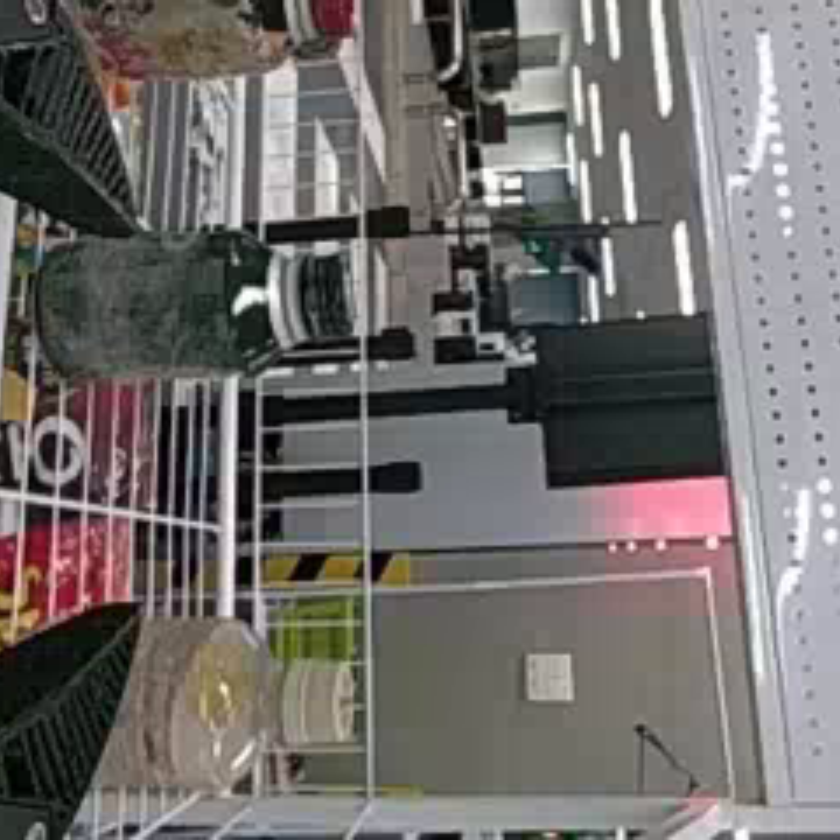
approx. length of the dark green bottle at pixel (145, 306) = 13 cm
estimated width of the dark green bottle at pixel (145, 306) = 6 cm
